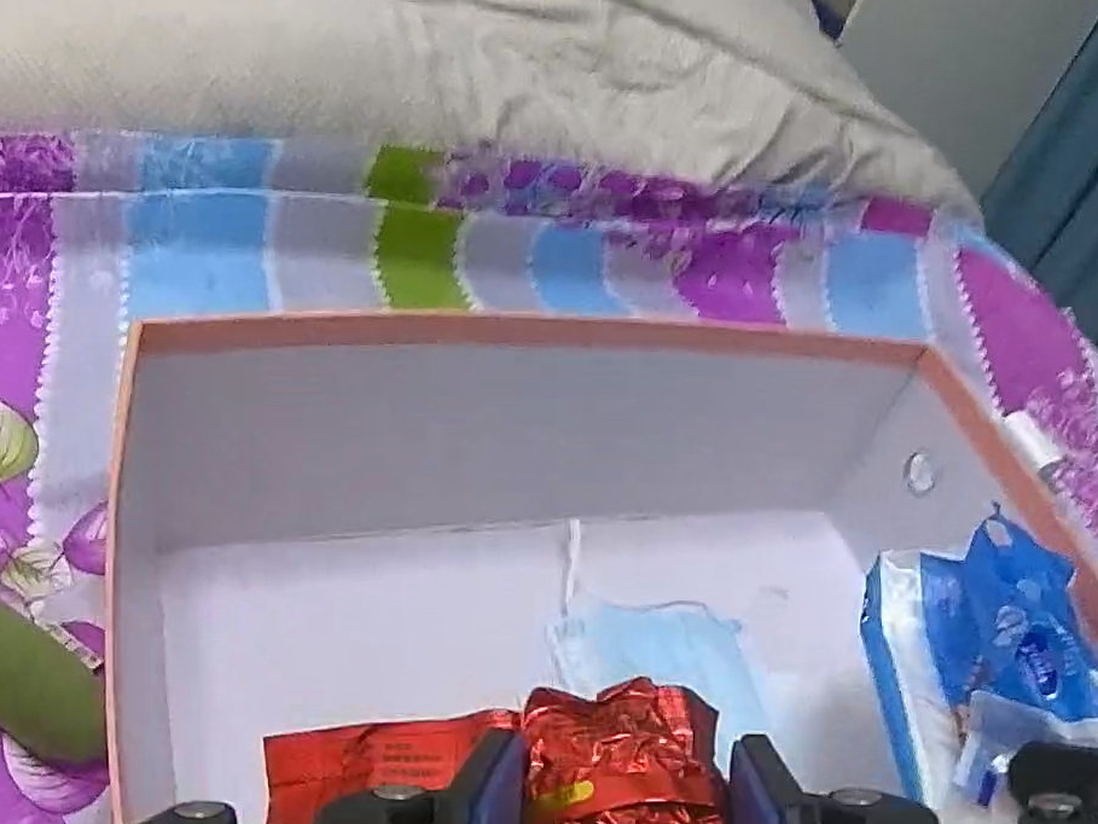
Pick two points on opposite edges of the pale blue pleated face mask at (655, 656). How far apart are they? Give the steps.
Physical size: about 9.8 cm
Edges: (569, 612), (769, 716)
Size in pixels = sqrt((769 - 569)^2 + (716 - 612)^2) = 225 px
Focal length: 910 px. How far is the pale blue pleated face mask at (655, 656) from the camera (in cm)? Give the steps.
Depth = focal length * physical size / size in pixels = 910 * 9.8 / 225 = 39.6 cm
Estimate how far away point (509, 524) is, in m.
0.410
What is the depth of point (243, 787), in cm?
29.5
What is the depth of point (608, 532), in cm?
42.9
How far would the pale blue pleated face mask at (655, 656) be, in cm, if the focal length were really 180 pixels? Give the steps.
Depth = focal length * physical size / size in pixels = 180 * 9.8 / 225 = 7.8 cm
